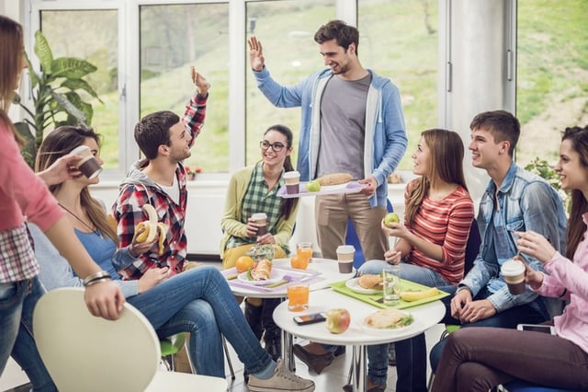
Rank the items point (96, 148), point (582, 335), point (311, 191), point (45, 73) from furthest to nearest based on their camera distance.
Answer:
1. point (45, 73)
2. point (311, 191)
3. point (96, 148)
4. point (582, 335)

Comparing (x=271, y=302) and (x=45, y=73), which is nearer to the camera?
(x=271, y=302)

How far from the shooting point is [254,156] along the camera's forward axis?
18.9 feet

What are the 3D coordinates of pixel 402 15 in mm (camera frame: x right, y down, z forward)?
(914, -1516, 5227)

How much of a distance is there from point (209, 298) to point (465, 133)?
3.21 m

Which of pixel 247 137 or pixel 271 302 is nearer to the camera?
pixel 271 302

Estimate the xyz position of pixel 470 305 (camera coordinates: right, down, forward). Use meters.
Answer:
(0.66, 0.40, 2.31)

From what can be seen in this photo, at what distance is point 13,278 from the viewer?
4.87 feet

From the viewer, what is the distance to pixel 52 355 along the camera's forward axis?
59.0 inches

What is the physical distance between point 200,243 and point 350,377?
3031mm

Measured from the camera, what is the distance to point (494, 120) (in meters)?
2.54

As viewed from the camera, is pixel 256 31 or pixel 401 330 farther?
pixel 256 31

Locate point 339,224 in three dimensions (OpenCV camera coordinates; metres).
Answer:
(0.25, 0.16, 3.48)

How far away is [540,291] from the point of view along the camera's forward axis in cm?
210

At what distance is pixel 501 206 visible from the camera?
8.08ft

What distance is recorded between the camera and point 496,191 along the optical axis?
8.20 feet

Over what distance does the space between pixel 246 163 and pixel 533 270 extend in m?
3.83

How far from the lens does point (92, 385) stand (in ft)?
4.91

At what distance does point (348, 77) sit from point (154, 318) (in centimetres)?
190

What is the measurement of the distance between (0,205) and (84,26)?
4.81 m

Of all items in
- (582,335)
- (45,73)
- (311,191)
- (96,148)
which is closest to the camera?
(582,335)

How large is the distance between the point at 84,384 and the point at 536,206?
1.67m

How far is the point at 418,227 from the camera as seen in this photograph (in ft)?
9.32
